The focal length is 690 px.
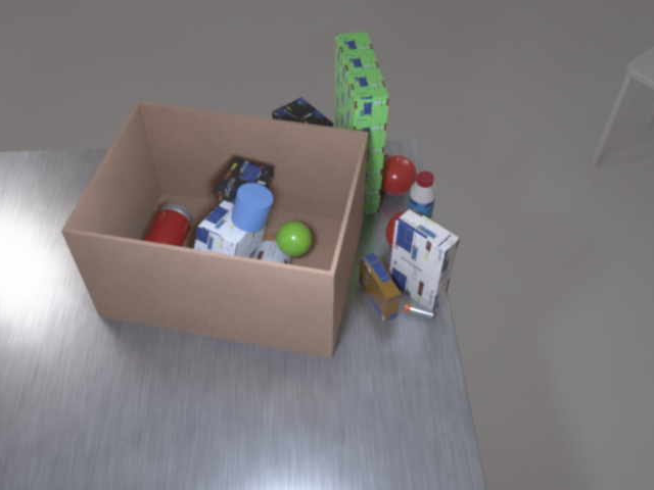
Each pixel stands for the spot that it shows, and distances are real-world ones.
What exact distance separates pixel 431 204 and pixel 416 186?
4.8 cm

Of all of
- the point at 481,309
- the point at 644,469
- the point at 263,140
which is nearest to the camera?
the point at 263,140

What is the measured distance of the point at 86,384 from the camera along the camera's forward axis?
1.080 m

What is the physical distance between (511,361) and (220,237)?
54.52 inches

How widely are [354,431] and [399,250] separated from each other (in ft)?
0.971

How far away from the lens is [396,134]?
2843mm

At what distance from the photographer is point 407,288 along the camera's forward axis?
1.181 m

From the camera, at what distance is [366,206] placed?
50.98 inches

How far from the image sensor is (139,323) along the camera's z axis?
1.151m

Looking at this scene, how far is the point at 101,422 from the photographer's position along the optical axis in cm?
104.0

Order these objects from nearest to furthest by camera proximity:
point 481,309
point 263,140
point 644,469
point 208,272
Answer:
point 208,272, point 263,140, point 644,469, point 481,309

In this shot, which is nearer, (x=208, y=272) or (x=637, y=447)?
(x=208, y=272)

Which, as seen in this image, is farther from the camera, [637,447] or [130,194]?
[637,447]

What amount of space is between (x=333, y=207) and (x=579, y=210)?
1.593m

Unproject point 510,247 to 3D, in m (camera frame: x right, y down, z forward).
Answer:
(0.649, 0.009, 2.461)

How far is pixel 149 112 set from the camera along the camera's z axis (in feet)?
3.893

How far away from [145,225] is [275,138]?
0.309 metres

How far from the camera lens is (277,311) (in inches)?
40.96

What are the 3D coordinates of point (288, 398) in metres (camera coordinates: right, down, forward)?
(-0.059, 0.237, 1.067)

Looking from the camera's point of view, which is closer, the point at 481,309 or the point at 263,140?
the point at 263,140

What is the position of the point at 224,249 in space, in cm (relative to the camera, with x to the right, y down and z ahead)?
(-15.8, 0.7, 106.5)

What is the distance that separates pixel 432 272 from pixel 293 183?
313 mm

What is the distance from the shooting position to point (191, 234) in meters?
1.275
